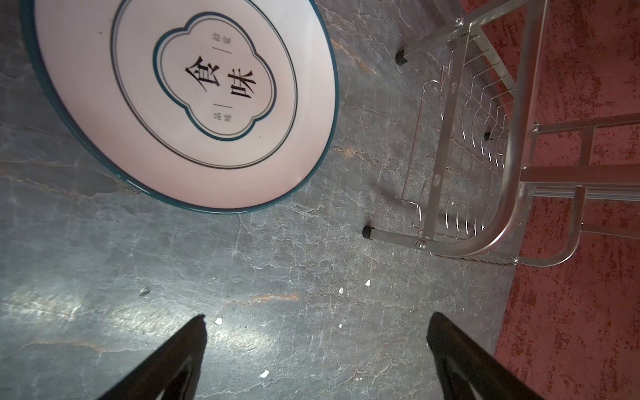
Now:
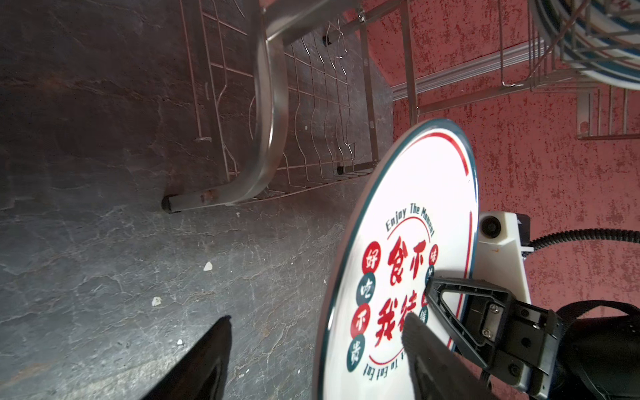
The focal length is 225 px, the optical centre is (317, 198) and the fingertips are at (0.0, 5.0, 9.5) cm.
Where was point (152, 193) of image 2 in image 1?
[361, 221]
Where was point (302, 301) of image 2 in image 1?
[407, 349]
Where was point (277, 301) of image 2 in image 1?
[393, 337]
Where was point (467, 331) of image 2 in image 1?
out of view
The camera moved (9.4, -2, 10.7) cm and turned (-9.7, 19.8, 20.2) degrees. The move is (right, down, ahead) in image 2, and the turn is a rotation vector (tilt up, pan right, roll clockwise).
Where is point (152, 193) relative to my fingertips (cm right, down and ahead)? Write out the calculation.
Same point in image 1: (361, 221)
Lens distortion: small
Corrected for the turn = (361, 221) rotated by (9.7, -19.8, -20.2) degrees = (282, 180)
Shift in x = 282 - 152 = 130 px
Pixels from centre = 282 - 317 = -35 px
Depth = (focal length * move right - pixels from centre * move ahead) / shift = (225 * 9.4 - (-35) * 10.7) / 130 = (2115 - (-374.5)) / 130 = 2489.5 / 130 = 19.1 cm
Right of the camera = (x - centre x) * depth / focal length = (152 - 317) * 19.1 / 225 = -14.0 cm
Down from the camera = (y - centre y) * depth / focal length = (193 - 198) * 19.1 / 225 = -0.4 cm
From the fingertips = (right, down, depth) - fingertips = (-14.0, -0.4, 19.1) - (0.0, 5.0, 9.5) = (-14.0, -5.4, 9.6) cm
Between the fingers? no
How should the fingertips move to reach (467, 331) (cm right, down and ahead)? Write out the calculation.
Same point in image 1: out of view, so can't triangulate
Depth by eye ≈ 19.8 cm
Right of the camera ≈ 13.2 cm
Down from the camera ≈ 11.0 cm
From the fingertips = (right, down, depth) - fingertips = (13.2, 11.0, 19.8) - (0.0, 5.0, 9.5) = (13.2, 6.0, 10.3) cm
Between the fingers? no
